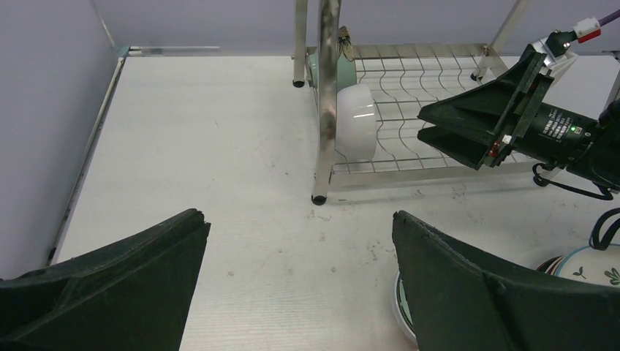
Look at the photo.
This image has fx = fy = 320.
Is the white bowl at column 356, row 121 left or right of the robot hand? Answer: right
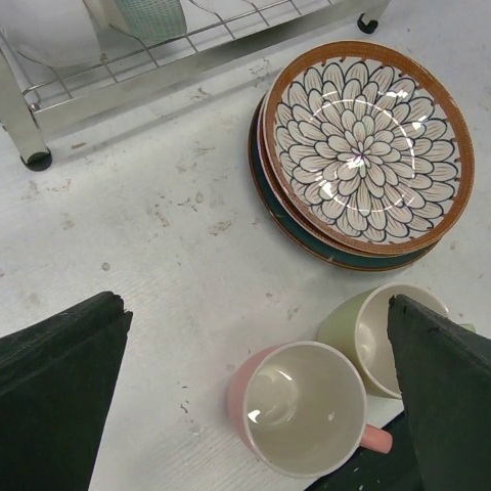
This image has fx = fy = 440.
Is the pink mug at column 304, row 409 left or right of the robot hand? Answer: right
